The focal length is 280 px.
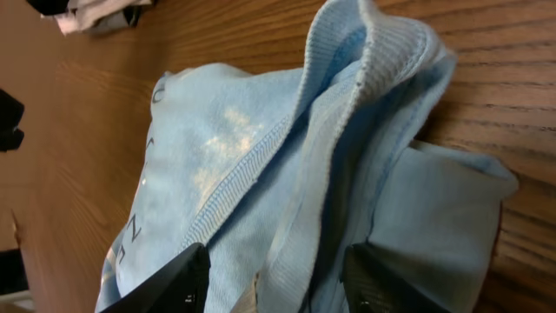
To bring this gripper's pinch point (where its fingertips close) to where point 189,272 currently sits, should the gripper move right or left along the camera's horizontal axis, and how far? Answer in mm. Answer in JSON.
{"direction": "left", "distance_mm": 23}

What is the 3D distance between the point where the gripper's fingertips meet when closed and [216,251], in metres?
0.035

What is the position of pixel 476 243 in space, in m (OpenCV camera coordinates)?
(0.063, 0.028, 0.087)

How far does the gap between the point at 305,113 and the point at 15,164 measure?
806 millimetres

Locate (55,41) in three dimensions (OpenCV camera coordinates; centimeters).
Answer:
(-48.0, -24.9, 60.8)

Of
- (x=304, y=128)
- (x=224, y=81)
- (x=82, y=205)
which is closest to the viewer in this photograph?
(x=304, y=128)

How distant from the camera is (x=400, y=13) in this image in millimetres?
124

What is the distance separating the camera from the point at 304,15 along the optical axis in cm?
16.0

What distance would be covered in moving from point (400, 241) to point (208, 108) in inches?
3.72

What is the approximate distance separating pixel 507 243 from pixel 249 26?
18.0 cm

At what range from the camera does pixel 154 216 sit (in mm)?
148

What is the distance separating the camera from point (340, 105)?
8.7cm

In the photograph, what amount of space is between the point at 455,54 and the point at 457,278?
0.081 meters

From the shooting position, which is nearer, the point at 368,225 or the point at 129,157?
the point at 368,225

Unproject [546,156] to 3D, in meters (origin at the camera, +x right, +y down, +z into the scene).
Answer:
(0.085, 0.001, 0.088)

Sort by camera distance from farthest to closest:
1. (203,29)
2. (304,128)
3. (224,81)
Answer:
(203,29)
(224,81)
(304,128)

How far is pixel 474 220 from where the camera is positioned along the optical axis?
0.087m

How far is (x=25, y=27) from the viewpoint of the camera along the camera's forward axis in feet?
1.886

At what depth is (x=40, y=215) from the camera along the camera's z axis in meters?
0.532

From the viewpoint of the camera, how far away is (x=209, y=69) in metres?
0.137

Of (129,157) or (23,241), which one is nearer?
(129,157)

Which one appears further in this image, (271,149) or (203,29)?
(203,29)

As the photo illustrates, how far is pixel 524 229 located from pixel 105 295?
0.219m

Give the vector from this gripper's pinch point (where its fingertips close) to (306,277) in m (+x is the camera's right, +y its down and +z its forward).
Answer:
(0.010, 0.003, -0.007)

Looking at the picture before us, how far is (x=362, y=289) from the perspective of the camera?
7.6cm

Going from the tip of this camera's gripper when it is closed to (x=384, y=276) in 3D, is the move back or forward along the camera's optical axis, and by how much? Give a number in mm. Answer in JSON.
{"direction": "back", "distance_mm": 27}

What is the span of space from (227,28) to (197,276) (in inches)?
7.13
